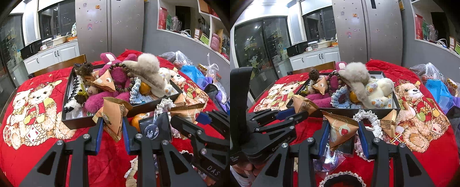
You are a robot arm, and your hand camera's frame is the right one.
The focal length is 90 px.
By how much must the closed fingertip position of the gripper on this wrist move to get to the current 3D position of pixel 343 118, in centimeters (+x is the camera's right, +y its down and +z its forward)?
(-0.1, -1.4, -2.8)

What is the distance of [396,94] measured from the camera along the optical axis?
0.843ft

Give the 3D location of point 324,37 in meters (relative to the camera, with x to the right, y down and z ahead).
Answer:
(-0.445, -1.460, 1.687)

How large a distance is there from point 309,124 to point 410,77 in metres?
0.47

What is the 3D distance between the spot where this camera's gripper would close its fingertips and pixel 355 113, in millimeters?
69

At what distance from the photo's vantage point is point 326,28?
1525 mm

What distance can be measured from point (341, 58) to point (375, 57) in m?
0.47

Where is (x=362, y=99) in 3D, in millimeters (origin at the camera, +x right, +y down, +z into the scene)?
(41, -1, 182)

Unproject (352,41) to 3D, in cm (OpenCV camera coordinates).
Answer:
(11.7, -75.2, 95.8)

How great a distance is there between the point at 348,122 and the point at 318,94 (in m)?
0.17

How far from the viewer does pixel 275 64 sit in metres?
1.48

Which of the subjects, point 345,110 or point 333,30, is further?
point 333,30

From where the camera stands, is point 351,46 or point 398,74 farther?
point 351,46

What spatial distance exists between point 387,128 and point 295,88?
0.41 meters

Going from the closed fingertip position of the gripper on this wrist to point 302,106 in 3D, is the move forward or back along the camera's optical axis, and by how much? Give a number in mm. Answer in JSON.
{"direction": "forward", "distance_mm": 33}

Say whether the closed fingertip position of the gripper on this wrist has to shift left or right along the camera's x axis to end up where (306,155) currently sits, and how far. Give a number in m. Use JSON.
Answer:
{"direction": "left", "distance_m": 0.030}

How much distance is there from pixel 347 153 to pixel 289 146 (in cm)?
11.8

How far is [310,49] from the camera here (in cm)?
159.9

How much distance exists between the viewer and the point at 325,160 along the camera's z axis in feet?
0.43

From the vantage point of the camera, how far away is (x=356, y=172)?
115 millimetres

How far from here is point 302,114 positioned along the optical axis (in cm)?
14.9

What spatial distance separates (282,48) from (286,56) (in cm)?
30.6

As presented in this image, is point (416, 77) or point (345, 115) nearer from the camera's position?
point (345, 115)

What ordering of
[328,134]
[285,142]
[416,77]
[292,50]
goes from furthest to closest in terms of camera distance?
[292,50] → [416,77] → [328,134] → [285,142]

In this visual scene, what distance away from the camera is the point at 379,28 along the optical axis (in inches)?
29.71

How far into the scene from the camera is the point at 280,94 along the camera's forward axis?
36.3 cm

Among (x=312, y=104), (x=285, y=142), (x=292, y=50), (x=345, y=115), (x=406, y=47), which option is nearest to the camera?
(x=285, y=142)
